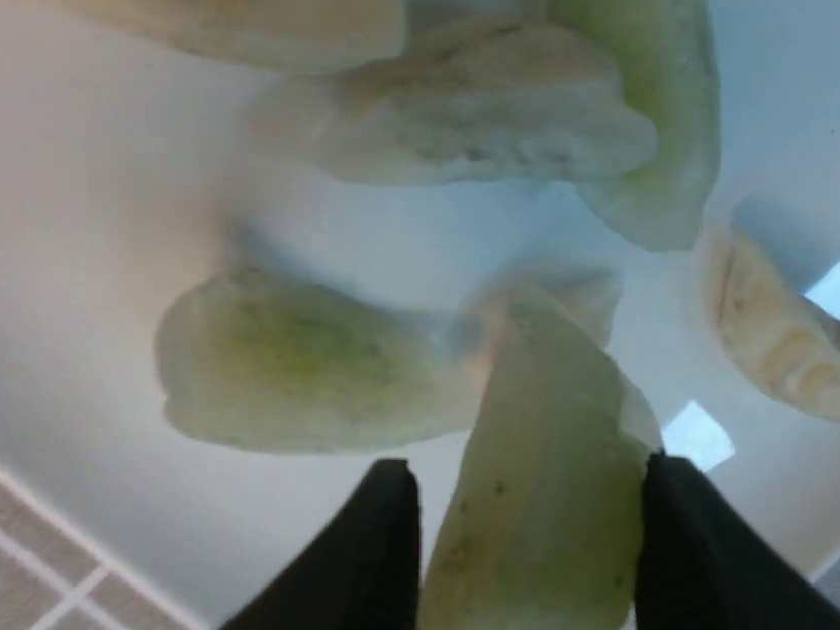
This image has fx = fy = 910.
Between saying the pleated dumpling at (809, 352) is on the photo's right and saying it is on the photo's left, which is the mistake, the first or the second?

the second

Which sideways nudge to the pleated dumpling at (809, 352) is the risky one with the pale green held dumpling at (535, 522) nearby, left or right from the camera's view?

left

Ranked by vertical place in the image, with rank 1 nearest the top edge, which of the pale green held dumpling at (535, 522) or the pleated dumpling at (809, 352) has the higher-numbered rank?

the pale green held dumpling

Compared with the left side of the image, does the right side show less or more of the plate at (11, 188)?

less

